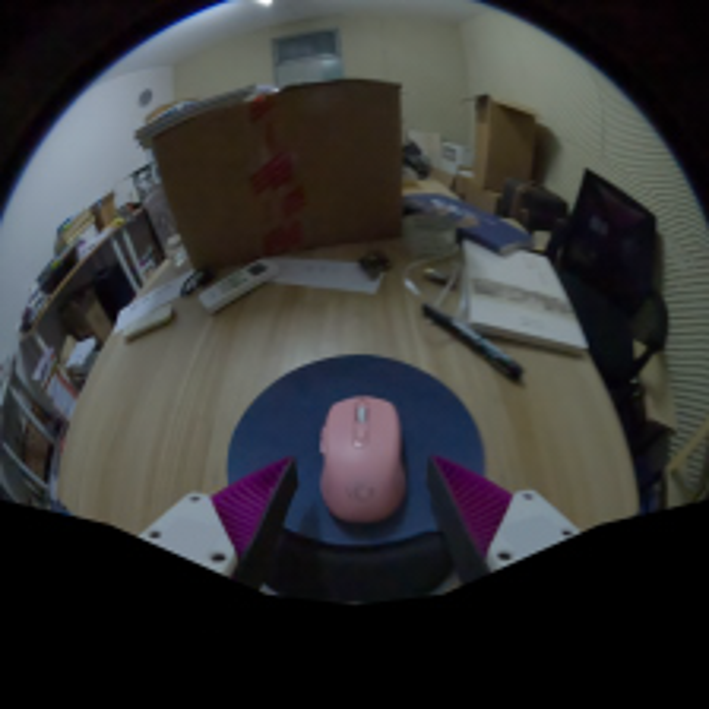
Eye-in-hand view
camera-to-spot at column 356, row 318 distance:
34 cm.
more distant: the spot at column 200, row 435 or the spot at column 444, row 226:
The spot at column 444, row 226.
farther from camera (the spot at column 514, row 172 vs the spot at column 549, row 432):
The spot at column 514, row 172.
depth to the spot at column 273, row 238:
45 cm.
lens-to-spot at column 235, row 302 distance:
39 cm.
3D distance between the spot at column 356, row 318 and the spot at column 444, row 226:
24 cm.
